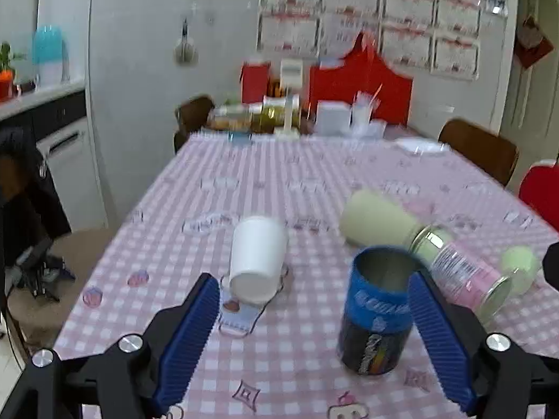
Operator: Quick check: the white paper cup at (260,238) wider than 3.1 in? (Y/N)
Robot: N
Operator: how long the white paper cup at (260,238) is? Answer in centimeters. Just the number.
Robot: 10.5
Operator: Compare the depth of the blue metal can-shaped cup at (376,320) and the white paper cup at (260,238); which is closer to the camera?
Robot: blue metal can-shaped cup
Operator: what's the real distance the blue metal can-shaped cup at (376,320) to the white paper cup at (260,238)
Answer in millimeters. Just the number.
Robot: 178
